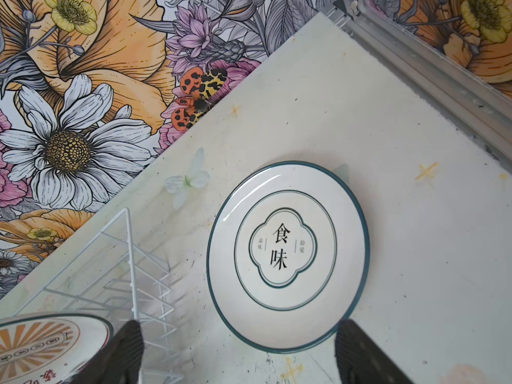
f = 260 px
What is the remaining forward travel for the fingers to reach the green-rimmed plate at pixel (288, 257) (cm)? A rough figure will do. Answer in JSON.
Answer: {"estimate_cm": 17}
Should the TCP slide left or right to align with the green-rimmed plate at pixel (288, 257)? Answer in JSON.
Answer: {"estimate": "right"}
